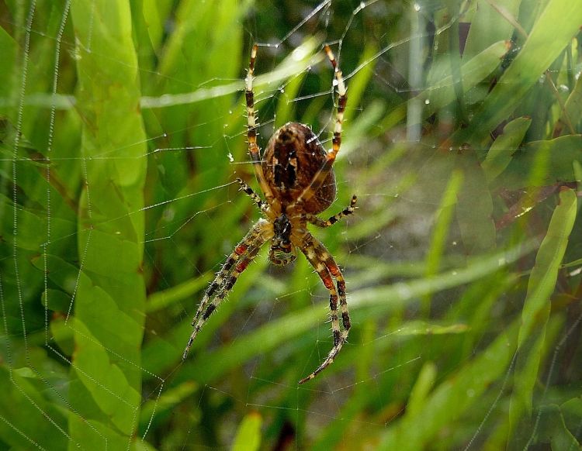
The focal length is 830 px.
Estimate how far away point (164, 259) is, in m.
0.077
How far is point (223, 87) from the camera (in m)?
0.079
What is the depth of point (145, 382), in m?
0.075
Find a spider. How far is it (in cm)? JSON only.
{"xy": [289, 211], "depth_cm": 8.0}
